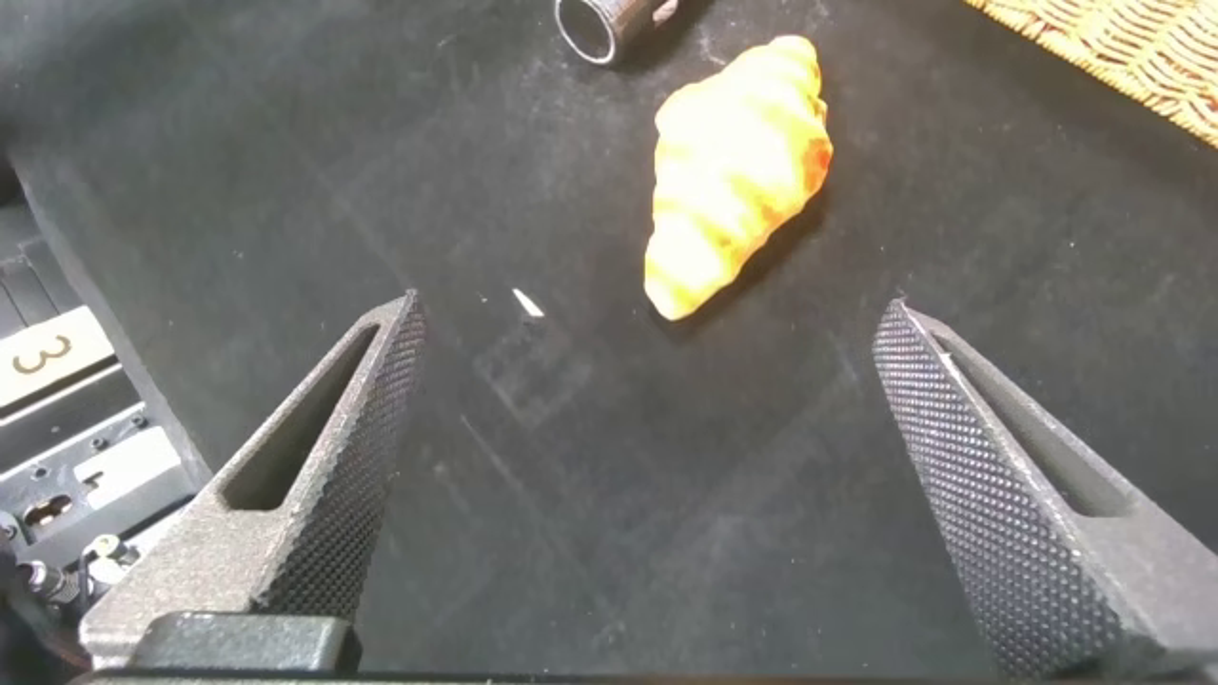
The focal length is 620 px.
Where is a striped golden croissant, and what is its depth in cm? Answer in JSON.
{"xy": [746, 149], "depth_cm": 27.3}
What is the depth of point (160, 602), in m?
0.075
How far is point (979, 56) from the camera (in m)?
0.306
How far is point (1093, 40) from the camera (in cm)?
27.9
